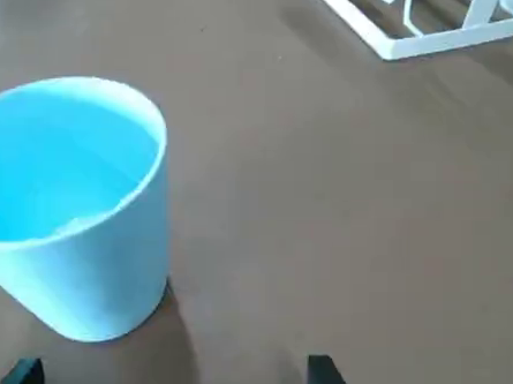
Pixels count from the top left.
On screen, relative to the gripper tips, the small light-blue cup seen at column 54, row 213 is higher.
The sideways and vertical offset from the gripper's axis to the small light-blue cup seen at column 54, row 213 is 5.8cm to the left and 4.5cm up.
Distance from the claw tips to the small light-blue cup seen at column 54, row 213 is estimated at 8.6cm.
